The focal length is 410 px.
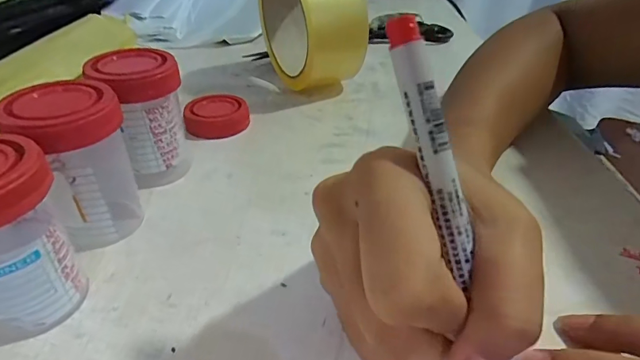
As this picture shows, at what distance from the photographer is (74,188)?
18.6 centimetres

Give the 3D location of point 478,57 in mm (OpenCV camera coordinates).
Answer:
(116, -90, 292)

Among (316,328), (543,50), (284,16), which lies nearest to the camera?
(316,328)

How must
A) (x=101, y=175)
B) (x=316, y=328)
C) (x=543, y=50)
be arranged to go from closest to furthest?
(x=316, y=328), (x=101, y=175), (x=543, y=50)

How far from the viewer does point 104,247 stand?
20.5 cm

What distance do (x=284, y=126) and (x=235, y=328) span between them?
0.527 feet

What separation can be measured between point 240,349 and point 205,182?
0.110 meters

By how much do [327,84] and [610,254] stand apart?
8.94 inches

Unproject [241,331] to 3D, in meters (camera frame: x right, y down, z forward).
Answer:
(-0.030, 0.059, 0.168)

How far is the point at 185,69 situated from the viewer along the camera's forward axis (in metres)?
0.376

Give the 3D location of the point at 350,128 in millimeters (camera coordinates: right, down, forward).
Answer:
(22, -37, 296)

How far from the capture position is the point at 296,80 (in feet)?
1.096

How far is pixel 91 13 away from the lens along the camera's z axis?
363 millimetres

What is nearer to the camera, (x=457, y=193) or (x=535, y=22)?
(x=457, y=193)

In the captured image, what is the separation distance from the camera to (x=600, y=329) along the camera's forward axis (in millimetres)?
149

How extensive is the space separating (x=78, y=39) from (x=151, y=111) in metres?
0.173

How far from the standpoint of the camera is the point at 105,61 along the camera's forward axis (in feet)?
0.694

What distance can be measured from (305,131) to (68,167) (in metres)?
0.149

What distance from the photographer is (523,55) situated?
10.94 inches

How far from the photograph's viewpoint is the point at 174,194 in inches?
9.29

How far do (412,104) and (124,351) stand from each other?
5.42 inches

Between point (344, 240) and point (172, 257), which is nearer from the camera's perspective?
point (344, 240)

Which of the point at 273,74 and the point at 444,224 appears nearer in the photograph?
the point at 444,224
